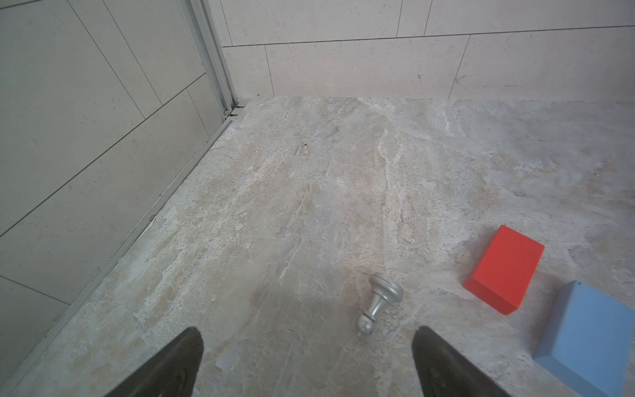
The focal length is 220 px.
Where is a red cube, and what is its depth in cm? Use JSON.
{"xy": [499, 280], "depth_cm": 15.1}
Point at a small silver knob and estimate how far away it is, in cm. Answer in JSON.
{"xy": [387, 291], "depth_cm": 14.7}
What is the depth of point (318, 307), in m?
0.167
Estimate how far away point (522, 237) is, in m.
0.167
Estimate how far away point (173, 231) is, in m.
0.232
